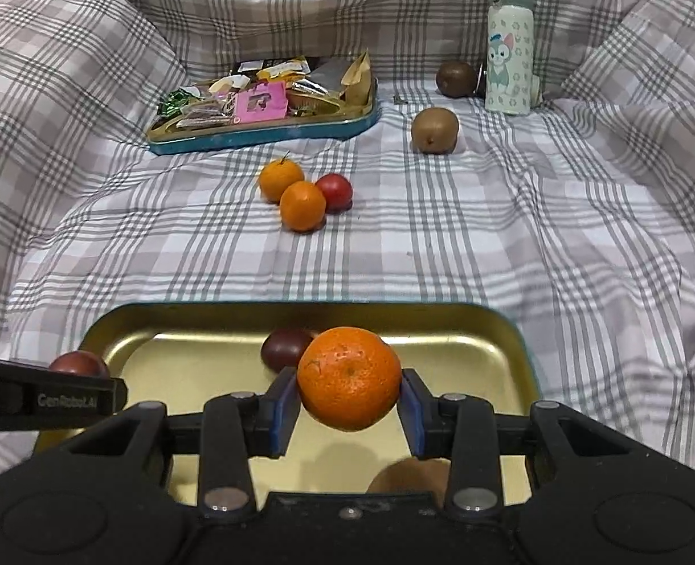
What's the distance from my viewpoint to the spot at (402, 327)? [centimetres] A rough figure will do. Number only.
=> 29
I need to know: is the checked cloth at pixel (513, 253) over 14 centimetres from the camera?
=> yes
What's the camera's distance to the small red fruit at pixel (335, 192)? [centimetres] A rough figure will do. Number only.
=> 36
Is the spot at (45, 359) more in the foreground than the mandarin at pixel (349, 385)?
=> no
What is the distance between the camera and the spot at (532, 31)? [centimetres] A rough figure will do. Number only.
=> 45
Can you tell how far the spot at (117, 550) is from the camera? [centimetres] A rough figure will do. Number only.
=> 4
